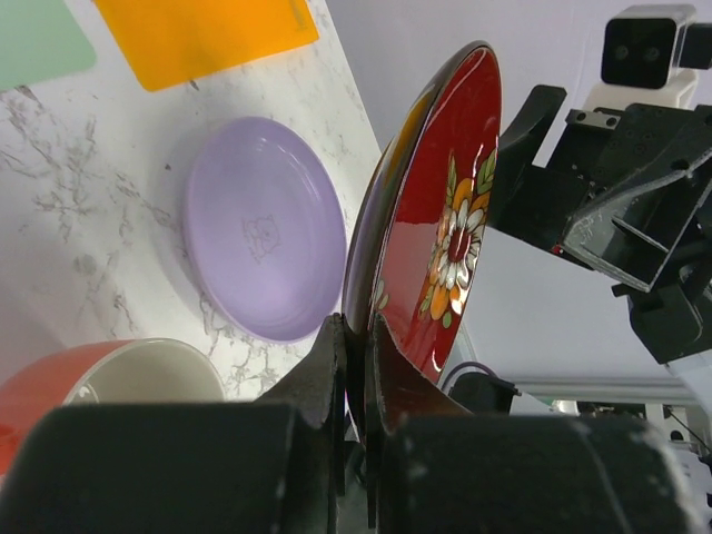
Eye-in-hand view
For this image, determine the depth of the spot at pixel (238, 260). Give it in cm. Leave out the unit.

37.3

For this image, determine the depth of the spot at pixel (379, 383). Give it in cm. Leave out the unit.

8.6

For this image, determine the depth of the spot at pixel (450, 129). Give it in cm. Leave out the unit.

16.8

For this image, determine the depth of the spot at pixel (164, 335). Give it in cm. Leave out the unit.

30.7

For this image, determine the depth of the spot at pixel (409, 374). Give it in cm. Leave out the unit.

9.1

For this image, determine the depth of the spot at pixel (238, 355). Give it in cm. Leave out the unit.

36.3

